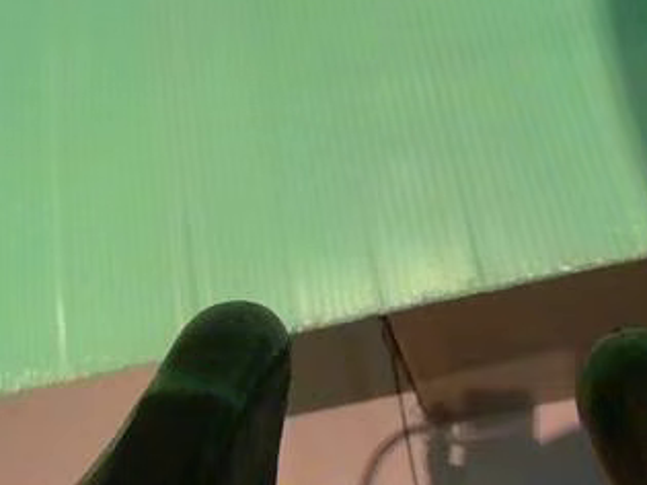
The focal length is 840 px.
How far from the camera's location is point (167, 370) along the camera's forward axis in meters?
0.083

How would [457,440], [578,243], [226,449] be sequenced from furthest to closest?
1. [457,440]
2. [578,243]
3. [226,449]

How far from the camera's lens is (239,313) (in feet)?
0.317

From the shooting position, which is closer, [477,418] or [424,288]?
[424,288]

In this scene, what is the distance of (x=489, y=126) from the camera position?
229mm

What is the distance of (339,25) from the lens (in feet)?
0.826

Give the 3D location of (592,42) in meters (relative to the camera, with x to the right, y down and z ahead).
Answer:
(0.076, -0.056, 0.233)

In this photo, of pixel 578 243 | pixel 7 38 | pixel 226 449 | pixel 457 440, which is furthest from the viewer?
pixel 457 440

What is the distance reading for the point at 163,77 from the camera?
0.842 ft

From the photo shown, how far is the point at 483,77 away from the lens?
0.235m

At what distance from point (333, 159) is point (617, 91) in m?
0.079

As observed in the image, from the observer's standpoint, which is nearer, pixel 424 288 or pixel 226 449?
pixel 226 449

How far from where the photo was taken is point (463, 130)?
9.05 inches

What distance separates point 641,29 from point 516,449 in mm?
478

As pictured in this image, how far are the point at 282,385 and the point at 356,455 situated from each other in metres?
0.594

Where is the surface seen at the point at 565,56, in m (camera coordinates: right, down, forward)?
(0.068, -0.052, 0.233)

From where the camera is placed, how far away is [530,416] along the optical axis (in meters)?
0.652

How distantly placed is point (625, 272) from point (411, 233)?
2.58 inches

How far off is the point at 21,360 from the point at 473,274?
12.1 centimetres

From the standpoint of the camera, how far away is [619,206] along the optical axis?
213 millimetres

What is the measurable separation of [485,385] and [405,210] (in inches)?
13.68

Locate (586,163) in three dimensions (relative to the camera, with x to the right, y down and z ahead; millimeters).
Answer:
(70, -21, 219)

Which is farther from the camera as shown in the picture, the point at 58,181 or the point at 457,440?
the point at 457,440
